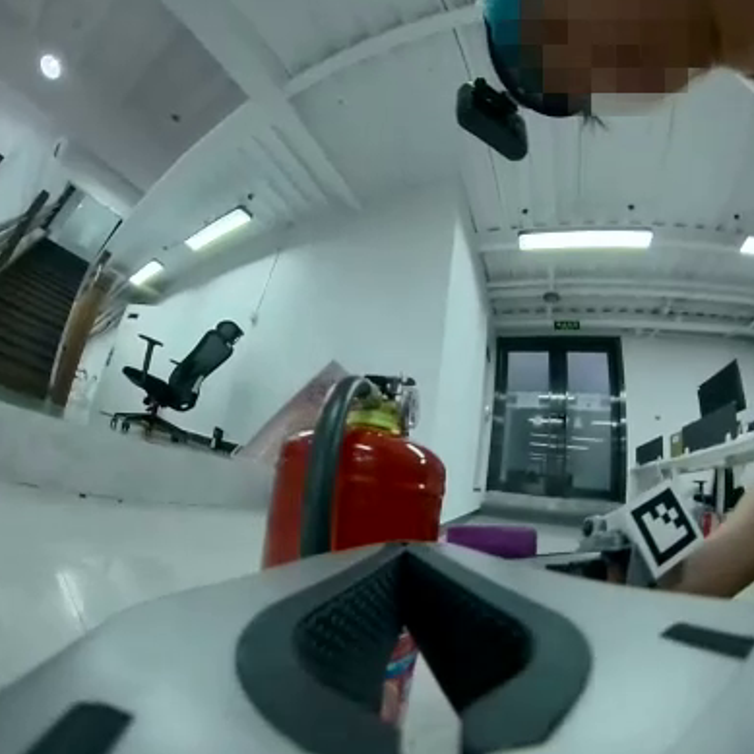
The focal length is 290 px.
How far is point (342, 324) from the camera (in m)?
2.099
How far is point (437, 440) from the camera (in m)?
1.685
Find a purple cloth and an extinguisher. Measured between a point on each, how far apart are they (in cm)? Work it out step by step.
Purple cloth: pixel (506, 541), depth ≈ 23.2 cm
Extinguisher: pixel (355, 483), depth ≈ 16.3 cm
Offset across the image ≈ 13.9 cm
Depth offset = 23.2 − 16.3 = 6.9 cm
Distance = √(offset across the image² + depth offset²) = √(13.9² + 6.9²) = 15.5 cm
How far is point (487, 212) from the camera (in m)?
2.462
